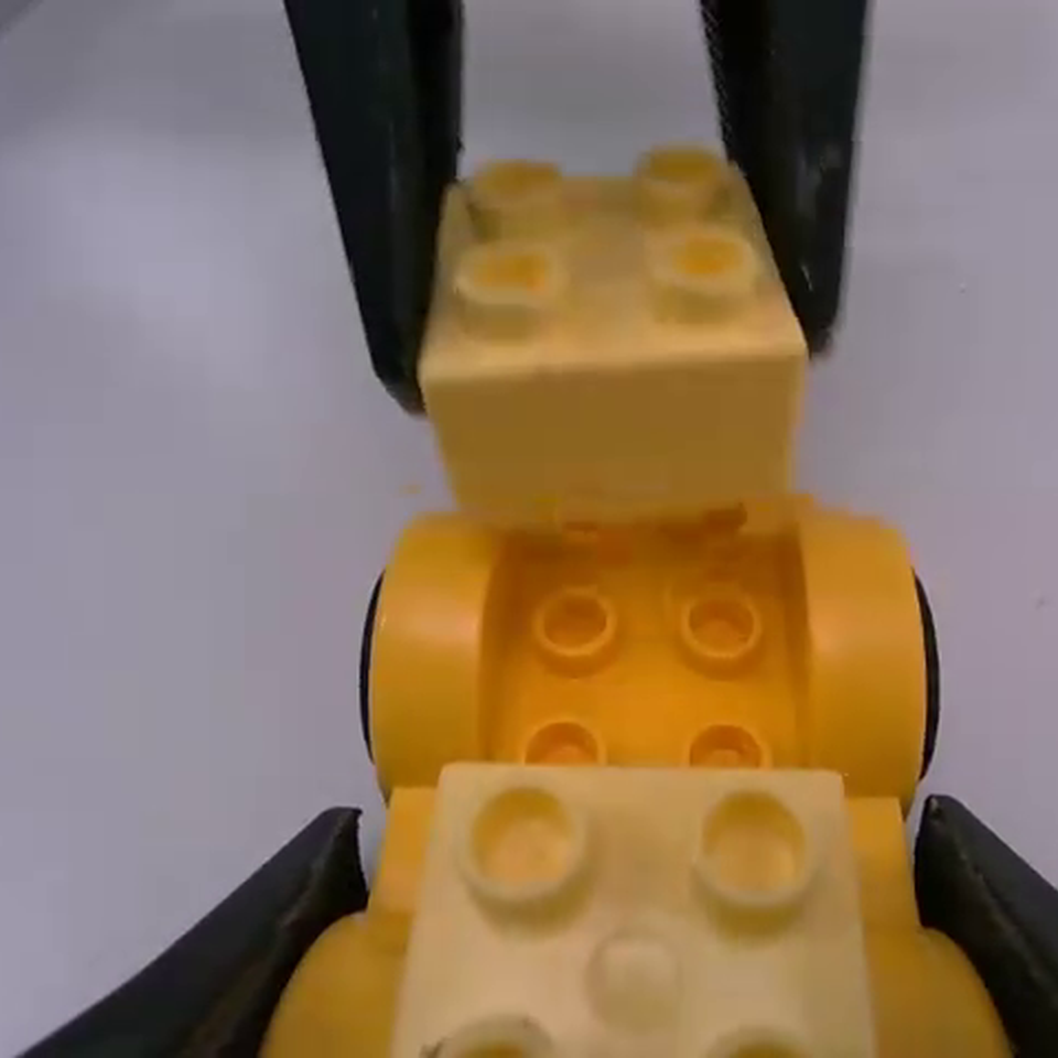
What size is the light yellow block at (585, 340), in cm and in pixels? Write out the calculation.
Actual span ≈ 3.2 cm
Endpoints: (422, 355), (797, 321)
Span in the image = √((797 - 422)² + (355 - 321)²) = 377 px
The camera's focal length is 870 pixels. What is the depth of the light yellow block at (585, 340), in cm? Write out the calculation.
Distance = focal length × actual span / span in the image = 870 × 3.2 / 377 = 7.4 cm
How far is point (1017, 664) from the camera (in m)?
0.117
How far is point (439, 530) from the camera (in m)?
0.094
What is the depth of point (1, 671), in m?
0.124
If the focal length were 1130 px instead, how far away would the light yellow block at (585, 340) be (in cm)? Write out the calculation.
Distance = focal length × actual span / span in the image = 1130 × 3.2 / 377 = 9.6 cm
